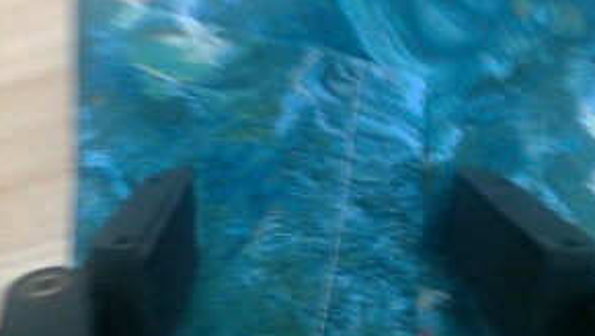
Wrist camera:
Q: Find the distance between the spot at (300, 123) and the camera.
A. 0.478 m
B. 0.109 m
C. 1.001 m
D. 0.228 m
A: B.
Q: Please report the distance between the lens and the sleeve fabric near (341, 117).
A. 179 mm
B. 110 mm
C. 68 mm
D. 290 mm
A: B.
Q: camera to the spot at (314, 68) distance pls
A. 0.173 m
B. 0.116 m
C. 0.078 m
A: B.
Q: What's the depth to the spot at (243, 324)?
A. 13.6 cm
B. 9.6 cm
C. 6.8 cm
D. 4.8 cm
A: B.
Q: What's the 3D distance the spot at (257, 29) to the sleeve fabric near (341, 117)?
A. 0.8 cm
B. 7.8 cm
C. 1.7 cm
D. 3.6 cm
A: D.
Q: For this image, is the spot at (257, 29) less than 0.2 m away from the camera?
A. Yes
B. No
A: A.
